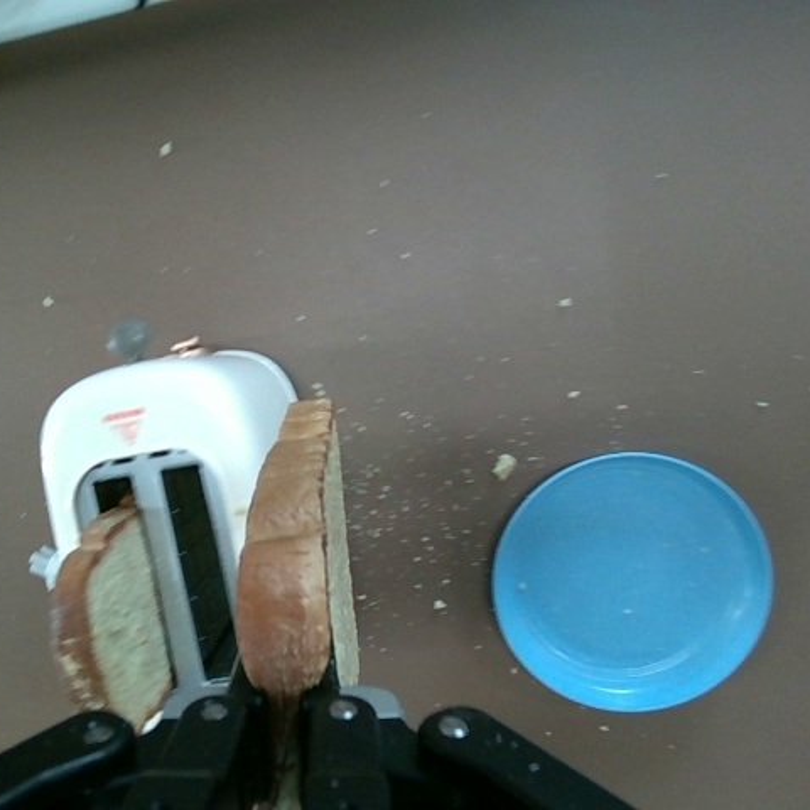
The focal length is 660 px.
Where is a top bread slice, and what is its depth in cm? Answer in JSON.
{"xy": [110, 645], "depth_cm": 31.9}
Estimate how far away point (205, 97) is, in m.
0.503
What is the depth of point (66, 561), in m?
0.321
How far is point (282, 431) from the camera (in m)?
0.208
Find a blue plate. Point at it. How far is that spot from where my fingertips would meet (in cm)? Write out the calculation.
Where the fingertips would meet: at (290, 659), depth ≈ 16.4 cm
Blue plate: at (631, 581), depth ≈ 49.6 cm
Forward = object depth - fingertip depth = 49.6 - 16.4 = 33.2 cm
Right of the fingertips ≈ 23.9 cm
Down from the fingertips ≈ 6.7 cm
Straight-line distance = √(forward² + right² + down²) = √(33.2² + 23.9² + 6.7²) = 41.5 cm
